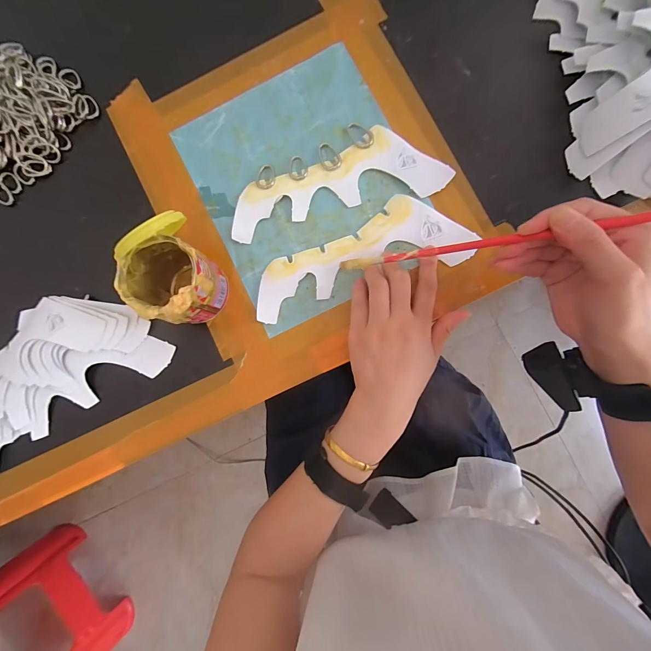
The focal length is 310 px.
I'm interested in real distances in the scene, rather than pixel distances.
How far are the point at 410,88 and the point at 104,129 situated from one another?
1.108 ft

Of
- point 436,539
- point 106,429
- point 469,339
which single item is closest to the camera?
point 436,539

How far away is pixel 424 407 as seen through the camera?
461 millimetres

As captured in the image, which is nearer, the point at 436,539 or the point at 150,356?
the point at 436,539

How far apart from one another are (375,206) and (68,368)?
34.5 centimetres

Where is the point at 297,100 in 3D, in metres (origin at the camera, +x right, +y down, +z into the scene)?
(-0.029, -0.236, 0.322)

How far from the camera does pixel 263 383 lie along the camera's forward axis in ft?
0.980

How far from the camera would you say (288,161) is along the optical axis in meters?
0.318

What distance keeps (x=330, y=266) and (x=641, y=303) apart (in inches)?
9.03

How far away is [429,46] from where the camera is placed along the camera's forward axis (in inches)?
12.71

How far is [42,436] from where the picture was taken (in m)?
0.308

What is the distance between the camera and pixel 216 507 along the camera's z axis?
1002 mm

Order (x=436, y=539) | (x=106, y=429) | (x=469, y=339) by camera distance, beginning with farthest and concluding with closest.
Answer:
(x=469, y=339) > (x=106, y=429) > (x=436, y=539)

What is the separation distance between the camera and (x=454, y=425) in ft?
1.465

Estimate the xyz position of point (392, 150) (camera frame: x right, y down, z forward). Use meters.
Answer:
(0.067, -0.176, 0.310)

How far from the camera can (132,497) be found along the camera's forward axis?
1.004 meters

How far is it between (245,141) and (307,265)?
0.151m

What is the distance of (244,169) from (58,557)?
46.80 inches

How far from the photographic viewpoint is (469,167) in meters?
0.308

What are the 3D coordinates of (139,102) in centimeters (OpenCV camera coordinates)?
(-20.2, -24.3, 33.4)

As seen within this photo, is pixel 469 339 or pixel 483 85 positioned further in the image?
pixel 469 339

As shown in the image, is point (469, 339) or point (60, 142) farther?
point (469, 339)

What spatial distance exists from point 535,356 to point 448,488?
0.191 metres
